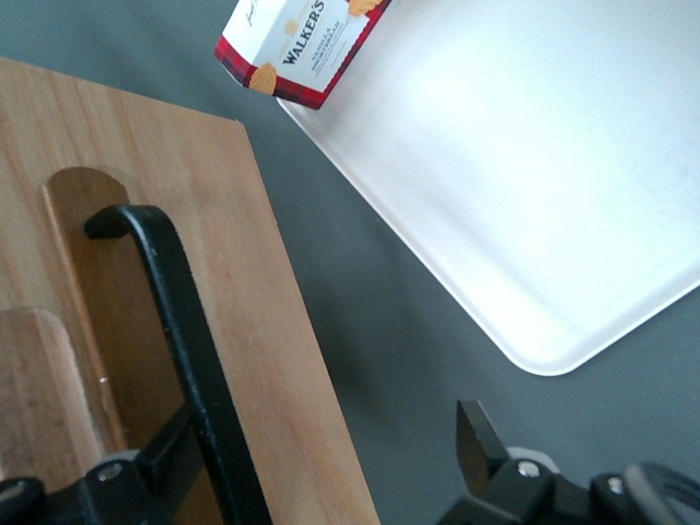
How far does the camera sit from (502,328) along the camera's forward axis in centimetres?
34.8

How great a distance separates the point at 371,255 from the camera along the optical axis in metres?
0.402

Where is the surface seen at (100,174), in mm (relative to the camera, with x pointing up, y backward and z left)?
(36, -171, 104)

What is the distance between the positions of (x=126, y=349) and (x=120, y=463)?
0.189ft

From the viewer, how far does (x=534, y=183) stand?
0.324 metres

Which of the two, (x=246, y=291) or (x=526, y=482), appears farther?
(x=246, y=291)

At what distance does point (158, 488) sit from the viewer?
10.7cm

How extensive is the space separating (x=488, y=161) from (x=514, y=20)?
10.5 centimetres

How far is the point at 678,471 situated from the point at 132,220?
38.2 centimetres

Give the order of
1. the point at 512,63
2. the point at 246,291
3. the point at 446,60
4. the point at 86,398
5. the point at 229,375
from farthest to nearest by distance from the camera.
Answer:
the point at 446,60, the point at 512,63, the point at 246,291, the point at 229,375, the point at 86,398

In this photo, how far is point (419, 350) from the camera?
0.389m

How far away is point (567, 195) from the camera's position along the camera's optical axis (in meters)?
0.314

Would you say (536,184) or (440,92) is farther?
(440,92)

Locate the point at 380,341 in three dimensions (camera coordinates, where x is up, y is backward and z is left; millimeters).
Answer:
(-76, -409, -24)

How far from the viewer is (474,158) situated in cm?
34.3

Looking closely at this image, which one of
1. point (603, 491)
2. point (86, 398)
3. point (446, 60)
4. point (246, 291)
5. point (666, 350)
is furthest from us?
point (446, 60)

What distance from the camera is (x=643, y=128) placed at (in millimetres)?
285

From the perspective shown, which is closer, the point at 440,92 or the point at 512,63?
the point at 512,63

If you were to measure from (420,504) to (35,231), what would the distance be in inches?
15.74

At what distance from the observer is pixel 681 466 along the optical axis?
29.9 centimetres

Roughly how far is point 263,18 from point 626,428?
15.80 inches

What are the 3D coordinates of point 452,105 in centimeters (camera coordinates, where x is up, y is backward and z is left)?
(13.0, -34.7, -8.0)

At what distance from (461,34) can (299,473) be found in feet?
1.093
